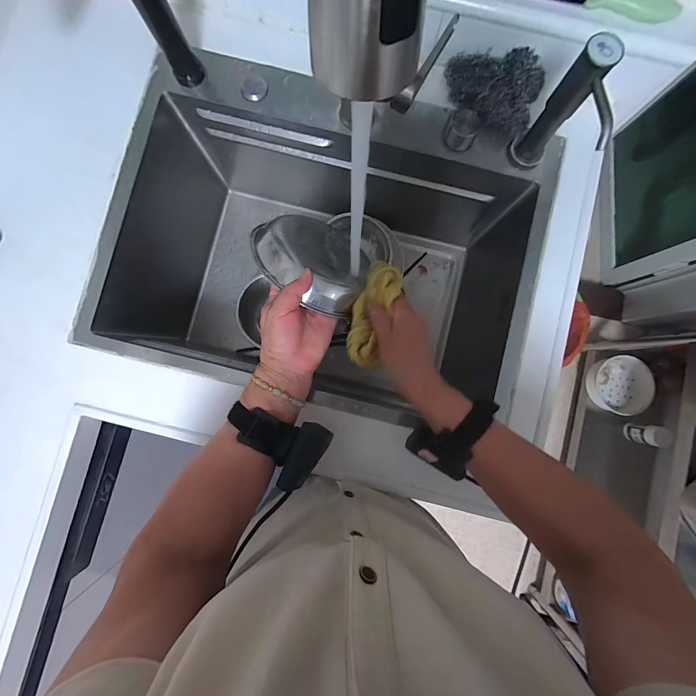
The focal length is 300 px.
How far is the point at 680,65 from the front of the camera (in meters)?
0.37

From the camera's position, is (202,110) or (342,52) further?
(202,110)

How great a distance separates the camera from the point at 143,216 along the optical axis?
460mm

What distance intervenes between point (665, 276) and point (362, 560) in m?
1.61

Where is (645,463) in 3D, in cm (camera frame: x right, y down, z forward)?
(115.9, 44.9, 115.8)

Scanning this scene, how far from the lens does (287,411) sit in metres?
0.31

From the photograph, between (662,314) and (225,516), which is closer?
(225,516)

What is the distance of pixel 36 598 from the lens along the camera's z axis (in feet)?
1.30

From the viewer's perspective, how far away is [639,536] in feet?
0.74

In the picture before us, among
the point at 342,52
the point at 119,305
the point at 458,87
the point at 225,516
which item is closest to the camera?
the point at 342,52

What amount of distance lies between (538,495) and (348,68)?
0.31 metres

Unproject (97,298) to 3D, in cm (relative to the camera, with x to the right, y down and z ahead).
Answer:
(-34.7, -6.8, 41.1)

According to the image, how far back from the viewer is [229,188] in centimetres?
64.7

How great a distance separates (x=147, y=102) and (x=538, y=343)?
64.2 centimetres

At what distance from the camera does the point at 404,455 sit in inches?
16.03

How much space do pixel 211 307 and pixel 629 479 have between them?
5.459ft

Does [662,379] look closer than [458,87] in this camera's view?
No

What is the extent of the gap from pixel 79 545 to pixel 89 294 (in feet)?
1.22

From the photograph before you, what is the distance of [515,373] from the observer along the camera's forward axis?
40.1 centimetres

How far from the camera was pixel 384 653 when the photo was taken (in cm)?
16.4

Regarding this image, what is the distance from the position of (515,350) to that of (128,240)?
577mm

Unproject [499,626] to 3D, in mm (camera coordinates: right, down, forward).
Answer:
(86, 158, 169)

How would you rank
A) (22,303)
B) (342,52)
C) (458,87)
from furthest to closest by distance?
(22,303), (458,87), (342,52)
